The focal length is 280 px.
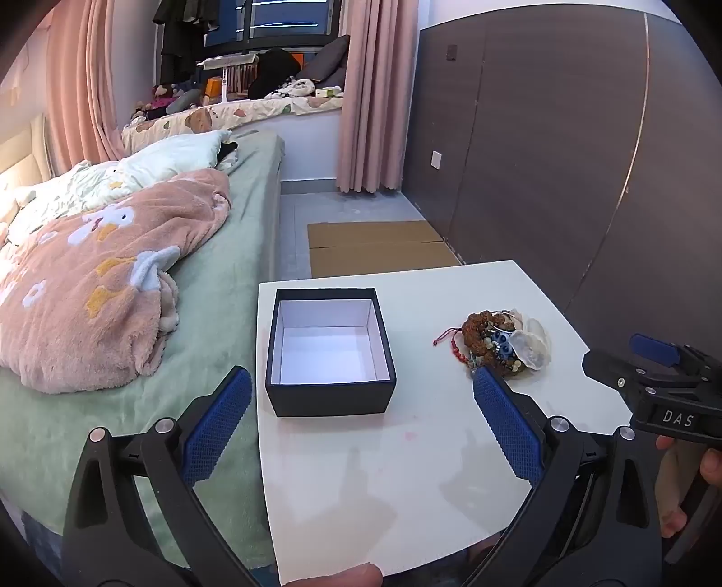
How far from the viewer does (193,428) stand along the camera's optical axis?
0.064 m

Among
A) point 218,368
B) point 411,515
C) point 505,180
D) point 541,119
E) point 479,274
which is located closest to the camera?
point 411,515

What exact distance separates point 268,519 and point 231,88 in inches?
102.26

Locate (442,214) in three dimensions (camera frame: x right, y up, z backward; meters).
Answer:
(0.429, 0.395, -1.377)

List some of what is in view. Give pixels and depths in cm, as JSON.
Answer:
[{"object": "black box", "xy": [329, 397], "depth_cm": 21.5}]

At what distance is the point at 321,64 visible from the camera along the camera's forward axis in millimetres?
1438

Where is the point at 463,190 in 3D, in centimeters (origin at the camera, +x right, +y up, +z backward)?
(47.4, 45.8, -116.5)

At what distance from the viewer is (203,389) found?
0.245 m

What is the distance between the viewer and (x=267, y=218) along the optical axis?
64.1 centimetres

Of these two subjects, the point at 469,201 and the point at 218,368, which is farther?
the point at 469,201

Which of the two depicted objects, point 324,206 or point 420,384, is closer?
point 420,384

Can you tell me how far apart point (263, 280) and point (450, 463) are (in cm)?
40.5

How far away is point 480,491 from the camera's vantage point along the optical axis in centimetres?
18.5

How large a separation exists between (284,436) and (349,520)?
9.6cm

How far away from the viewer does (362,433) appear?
0.231 metres

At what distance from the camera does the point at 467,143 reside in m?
1.060

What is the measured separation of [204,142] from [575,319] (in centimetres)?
128.5

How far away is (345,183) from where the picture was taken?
1.652 meters
